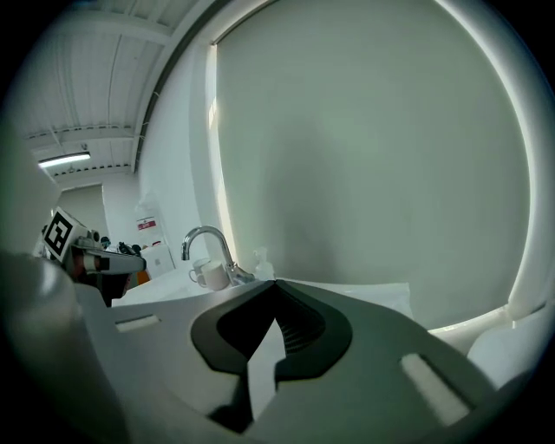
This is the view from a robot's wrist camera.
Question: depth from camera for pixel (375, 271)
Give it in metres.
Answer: 0.372 m

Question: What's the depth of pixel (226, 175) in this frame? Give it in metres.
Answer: 0.648 m

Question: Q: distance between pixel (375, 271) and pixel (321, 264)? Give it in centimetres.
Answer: 19.5 cm

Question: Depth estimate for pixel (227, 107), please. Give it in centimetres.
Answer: 56.4 cm

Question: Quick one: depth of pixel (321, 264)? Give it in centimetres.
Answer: 46.9 cm

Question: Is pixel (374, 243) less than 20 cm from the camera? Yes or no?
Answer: no

